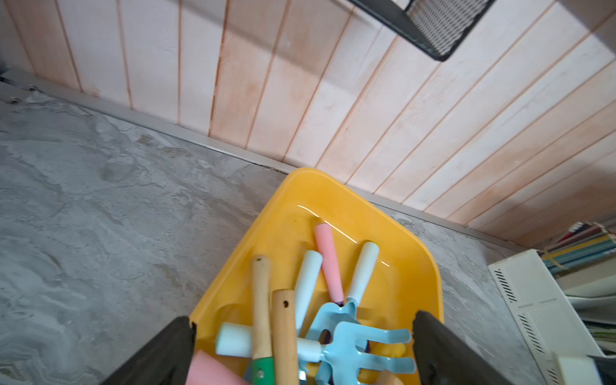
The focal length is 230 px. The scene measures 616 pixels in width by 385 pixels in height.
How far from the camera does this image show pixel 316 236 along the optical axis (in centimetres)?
33.1

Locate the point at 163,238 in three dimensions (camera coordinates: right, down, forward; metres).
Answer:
(-0.166, 0.049, 0.259)

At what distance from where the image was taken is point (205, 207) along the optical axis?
301mm

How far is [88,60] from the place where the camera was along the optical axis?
30.6cm

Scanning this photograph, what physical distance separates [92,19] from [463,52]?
47.2cm

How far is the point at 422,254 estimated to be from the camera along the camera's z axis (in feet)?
1.073

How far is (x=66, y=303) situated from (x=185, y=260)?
0.099 m

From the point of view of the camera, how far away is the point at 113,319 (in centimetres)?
20.4

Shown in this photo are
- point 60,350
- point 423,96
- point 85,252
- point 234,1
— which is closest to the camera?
point 60,350

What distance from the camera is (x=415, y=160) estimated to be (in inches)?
17.15

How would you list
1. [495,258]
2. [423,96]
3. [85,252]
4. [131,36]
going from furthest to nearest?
[495,258]
[423,96]
[131,36]
[85,252]

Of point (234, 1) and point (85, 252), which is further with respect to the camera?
point (234, 1)

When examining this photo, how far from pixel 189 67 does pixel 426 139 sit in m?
0.389

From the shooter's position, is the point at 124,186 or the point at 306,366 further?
the point at 124,186

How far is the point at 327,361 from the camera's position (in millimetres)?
236

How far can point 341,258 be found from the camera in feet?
1.115

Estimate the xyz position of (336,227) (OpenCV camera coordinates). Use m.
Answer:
(0.044, 0.052, 0.364)

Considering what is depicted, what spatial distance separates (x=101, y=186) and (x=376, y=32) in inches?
14.74

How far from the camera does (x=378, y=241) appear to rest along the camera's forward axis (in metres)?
0.353

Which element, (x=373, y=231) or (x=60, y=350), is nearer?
(x=60, y=350)

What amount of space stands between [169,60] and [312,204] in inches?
10.79

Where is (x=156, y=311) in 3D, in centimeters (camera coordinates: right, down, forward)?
(-14.9, 11.0, 22.1)

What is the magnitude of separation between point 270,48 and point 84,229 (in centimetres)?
28.8
